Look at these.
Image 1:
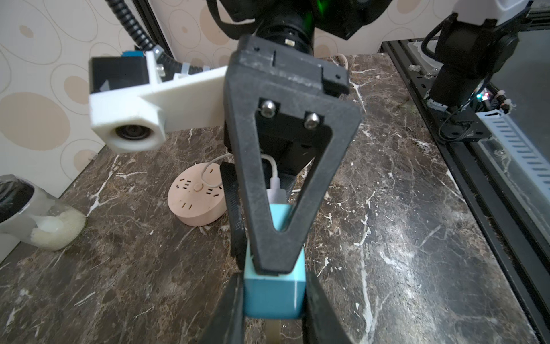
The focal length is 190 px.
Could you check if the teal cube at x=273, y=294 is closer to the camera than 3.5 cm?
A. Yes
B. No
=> B. No
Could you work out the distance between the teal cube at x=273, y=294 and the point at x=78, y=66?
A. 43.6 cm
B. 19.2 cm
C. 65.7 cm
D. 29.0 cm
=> C. 65.7 cm
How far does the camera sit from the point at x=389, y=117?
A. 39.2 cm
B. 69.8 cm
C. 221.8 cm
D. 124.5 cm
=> A. 39.2 cm
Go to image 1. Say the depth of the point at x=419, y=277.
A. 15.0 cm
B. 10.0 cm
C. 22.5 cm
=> C. 22.5 cm
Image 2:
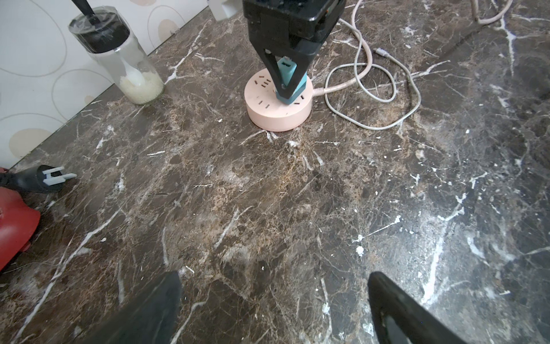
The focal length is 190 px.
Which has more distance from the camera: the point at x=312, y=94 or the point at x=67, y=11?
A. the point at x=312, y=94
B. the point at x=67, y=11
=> B. the point at x=67, y=11
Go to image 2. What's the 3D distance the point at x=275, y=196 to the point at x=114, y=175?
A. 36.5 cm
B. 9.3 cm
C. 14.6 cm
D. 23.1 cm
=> D. 23.1 cm
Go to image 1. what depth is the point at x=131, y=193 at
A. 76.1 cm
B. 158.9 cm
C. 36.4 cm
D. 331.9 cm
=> C. 36.4 cm
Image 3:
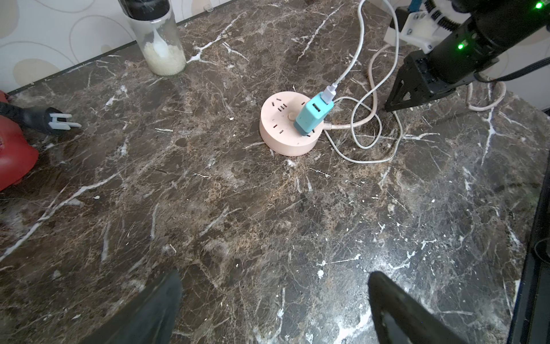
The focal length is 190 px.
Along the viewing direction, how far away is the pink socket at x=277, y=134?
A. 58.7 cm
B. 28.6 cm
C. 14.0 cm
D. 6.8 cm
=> B. 28.6 cm
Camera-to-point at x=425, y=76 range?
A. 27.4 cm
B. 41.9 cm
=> A. 27.4 cm
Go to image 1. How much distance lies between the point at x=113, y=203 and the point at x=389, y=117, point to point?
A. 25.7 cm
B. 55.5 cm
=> B. 55.5 cm
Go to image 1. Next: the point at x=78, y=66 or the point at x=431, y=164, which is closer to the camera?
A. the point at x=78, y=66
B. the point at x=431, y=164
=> B. the point at x=431, y=164
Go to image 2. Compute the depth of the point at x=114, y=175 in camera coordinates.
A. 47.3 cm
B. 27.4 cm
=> B. 27.4 cm
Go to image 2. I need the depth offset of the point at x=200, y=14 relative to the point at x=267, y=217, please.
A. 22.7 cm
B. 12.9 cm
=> A. 22.7 cm
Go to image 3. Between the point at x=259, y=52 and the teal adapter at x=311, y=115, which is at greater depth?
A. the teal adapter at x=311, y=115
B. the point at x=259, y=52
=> B. the point at x=259, y=52
